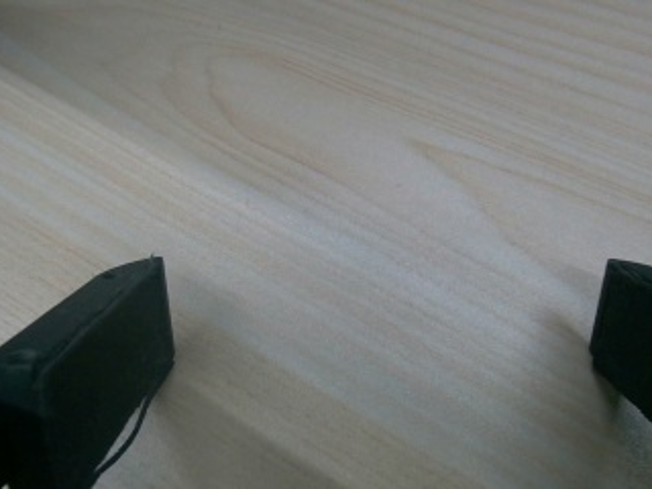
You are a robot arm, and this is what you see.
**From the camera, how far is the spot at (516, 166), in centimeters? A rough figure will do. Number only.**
12

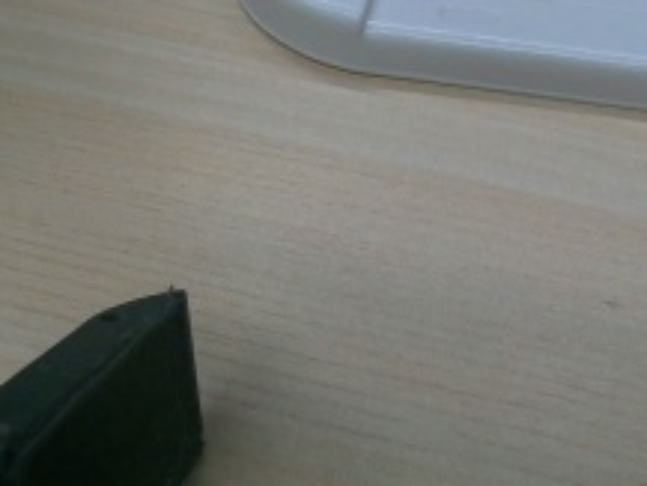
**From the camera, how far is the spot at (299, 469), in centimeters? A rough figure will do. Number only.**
10

